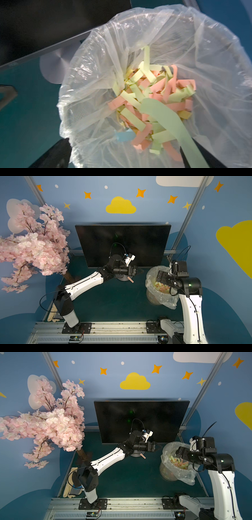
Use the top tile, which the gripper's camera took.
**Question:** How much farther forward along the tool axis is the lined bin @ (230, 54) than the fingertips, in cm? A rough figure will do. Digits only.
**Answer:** 8

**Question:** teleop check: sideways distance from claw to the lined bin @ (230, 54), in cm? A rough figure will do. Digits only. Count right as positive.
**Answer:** 13

